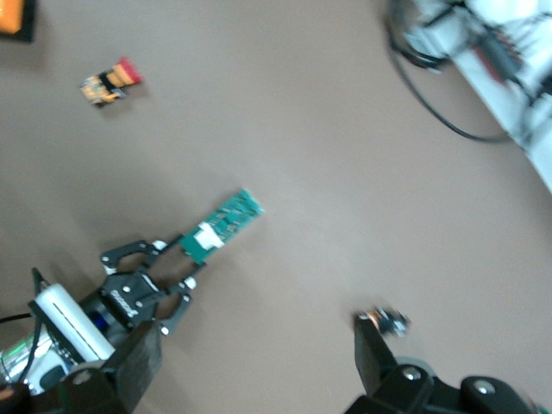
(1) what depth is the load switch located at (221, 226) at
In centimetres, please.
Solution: 47
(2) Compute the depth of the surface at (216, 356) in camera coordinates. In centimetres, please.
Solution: 49
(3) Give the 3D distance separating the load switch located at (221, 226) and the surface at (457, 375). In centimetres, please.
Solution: 45
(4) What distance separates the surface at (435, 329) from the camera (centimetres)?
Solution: 53
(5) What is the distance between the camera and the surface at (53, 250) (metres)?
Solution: 0.47
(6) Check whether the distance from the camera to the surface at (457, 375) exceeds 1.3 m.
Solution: nope
